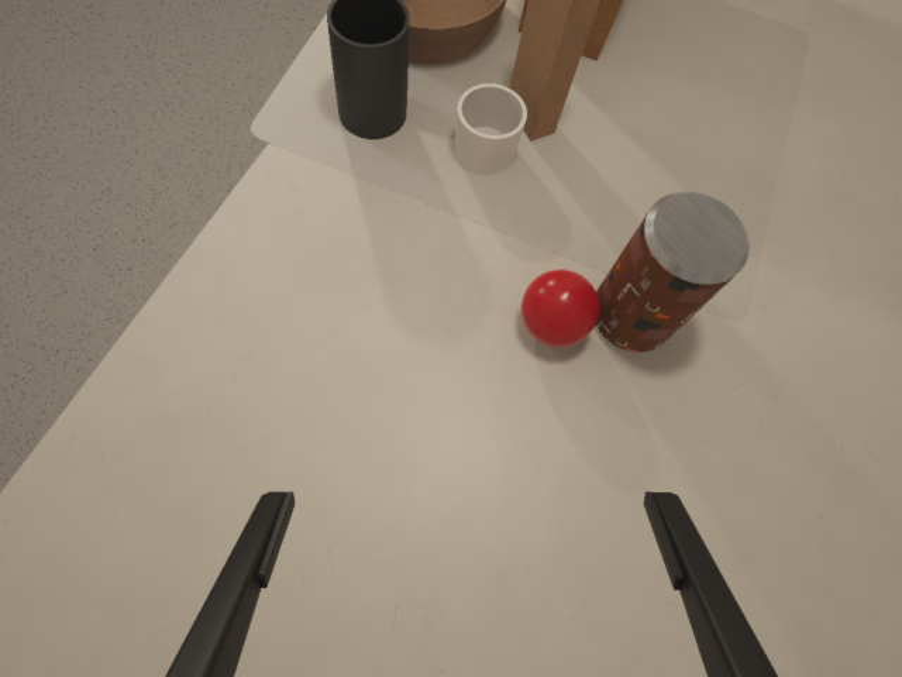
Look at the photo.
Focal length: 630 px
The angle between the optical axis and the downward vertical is 23 degrees.
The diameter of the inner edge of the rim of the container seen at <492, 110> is 4.9 centimeters.
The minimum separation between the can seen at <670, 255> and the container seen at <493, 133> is 12.9 centimeters.
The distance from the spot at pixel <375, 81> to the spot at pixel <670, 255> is 26.0 centimeters.
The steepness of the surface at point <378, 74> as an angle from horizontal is 90 degrees.
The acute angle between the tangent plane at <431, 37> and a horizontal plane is 83 degrees.
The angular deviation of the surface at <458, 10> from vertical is 90 degrees.
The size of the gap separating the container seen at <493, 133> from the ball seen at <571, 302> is 11.4 centimeters.
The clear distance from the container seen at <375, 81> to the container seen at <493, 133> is 4.6 centimeters.
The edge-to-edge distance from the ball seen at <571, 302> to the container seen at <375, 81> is 18.7 centimeters.
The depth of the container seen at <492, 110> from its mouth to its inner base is 4.5 centimeters.
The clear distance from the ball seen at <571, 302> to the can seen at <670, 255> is 0.4 centimeters.
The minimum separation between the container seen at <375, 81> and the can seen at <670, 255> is 21.9 centimeters.
